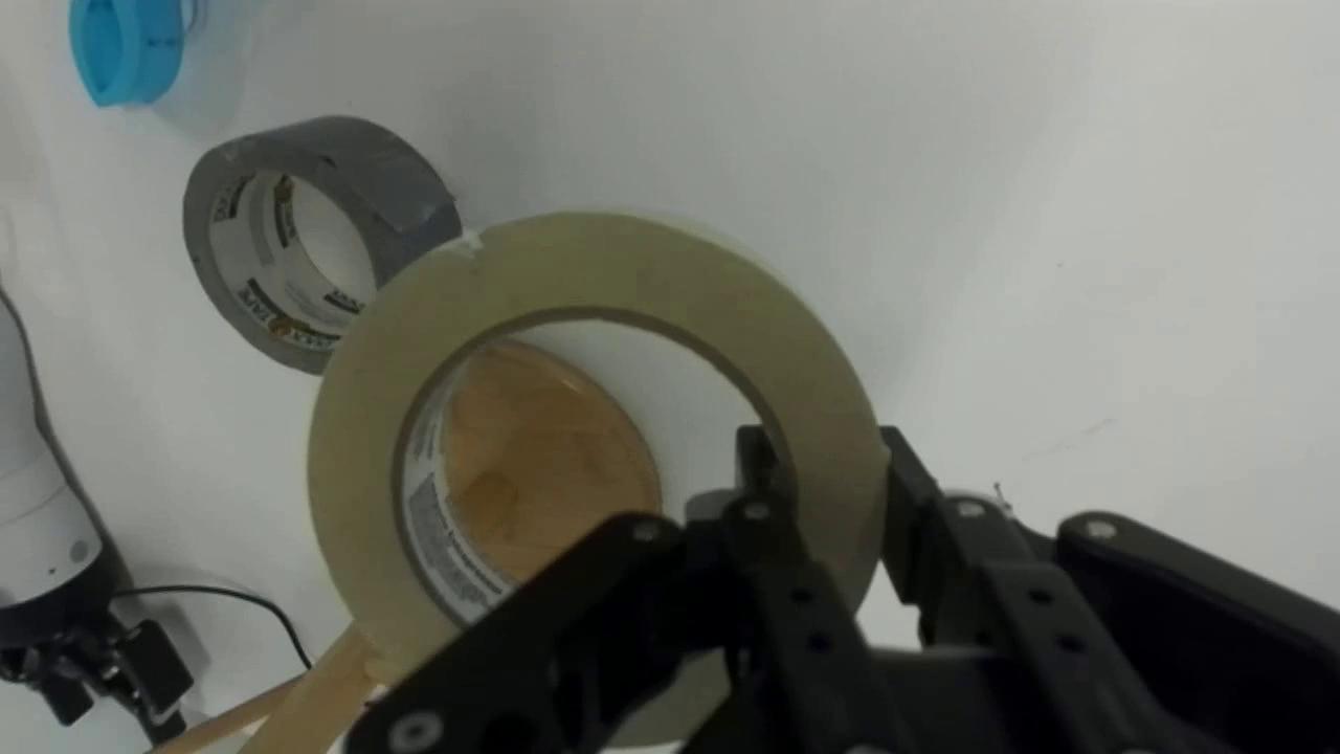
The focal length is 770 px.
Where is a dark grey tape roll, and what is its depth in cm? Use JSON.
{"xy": [337, 153], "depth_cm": 28.5}
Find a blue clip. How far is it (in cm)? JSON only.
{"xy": [128, 32], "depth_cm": 30.9}
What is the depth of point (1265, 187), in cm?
23.8
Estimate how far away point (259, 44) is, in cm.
31.3
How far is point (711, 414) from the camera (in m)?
0.33
